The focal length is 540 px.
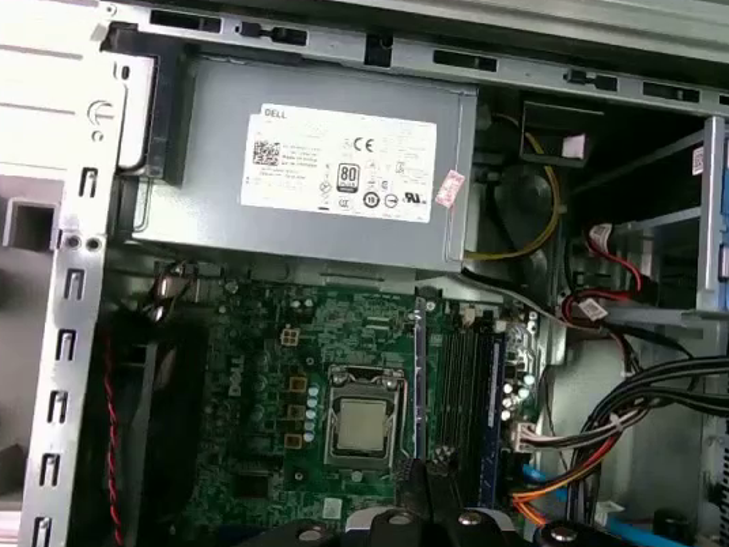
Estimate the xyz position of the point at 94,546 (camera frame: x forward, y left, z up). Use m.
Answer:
(0.218, 0.107, -0.108)

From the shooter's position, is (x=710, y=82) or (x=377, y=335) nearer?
(x=710, y=82)

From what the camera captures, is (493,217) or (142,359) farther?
(493,217)

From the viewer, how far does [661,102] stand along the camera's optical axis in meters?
0.234

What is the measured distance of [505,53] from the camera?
23.0 cm

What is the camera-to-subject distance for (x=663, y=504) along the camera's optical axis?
40.0cm

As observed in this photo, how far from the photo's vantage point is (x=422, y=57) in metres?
0.229

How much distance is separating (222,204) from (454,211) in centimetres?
10.1

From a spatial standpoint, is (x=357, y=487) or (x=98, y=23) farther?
(x=357, y=487)

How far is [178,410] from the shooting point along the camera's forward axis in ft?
0.907

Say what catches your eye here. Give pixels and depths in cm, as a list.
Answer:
- processor (359,426): 36.8 cm

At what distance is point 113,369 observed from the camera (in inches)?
8.68

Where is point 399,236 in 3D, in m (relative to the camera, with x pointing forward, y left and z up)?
(0.238, -0.016, 0.017)

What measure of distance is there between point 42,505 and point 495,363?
0.880 ft

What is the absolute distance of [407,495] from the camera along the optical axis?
125 mm

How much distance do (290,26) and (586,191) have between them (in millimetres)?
242

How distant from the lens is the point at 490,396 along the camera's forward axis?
14.46 inches

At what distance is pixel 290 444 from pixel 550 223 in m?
0.231
